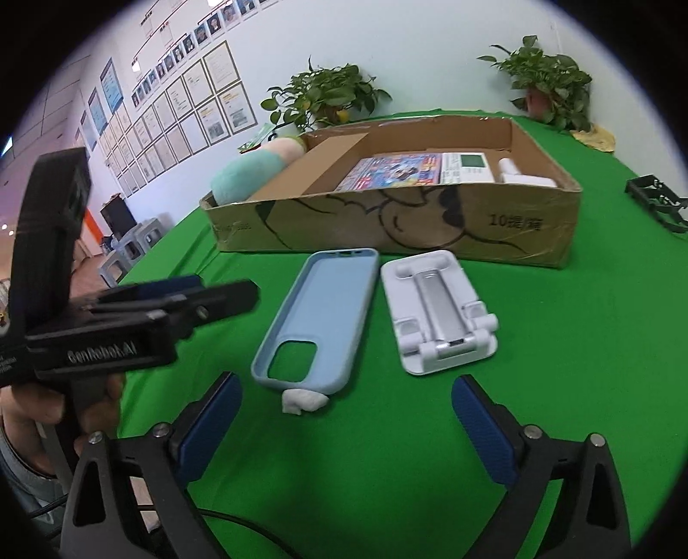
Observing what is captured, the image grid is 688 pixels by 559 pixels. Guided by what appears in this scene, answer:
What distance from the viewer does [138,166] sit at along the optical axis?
1663mm

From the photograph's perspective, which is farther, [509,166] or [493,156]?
[493,156]

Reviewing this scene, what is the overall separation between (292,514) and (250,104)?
1.615m

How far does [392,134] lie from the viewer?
1.467 feet

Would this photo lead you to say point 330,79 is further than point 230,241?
Yes

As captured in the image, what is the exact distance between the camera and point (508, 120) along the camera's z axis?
1.086 feet

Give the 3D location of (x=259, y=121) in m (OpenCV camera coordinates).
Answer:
(-0.482, -0.979, 1.168)

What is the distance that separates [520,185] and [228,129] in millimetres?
1669

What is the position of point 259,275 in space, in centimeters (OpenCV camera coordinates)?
(-9.6, -2.4, 27.8)

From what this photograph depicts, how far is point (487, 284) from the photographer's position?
194 millimetres

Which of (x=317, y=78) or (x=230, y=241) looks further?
(x=317, y=78)

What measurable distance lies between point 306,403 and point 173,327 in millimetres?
91

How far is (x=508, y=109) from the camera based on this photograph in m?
0.754

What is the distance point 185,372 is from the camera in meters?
0.207

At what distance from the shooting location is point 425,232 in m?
0.212

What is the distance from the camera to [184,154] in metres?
1.462

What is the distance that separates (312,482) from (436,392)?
91 mm

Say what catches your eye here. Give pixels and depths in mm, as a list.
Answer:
- green-clothed table (538, 344): 147 mm
- plush toy (254, 172): 292 mm
- booklet (396, 172): 292 mm
- folded stand (439, 314): 157 mm
- paper wad (301, 402): 152 mm
- cardboard box (387, 224): 219 mm
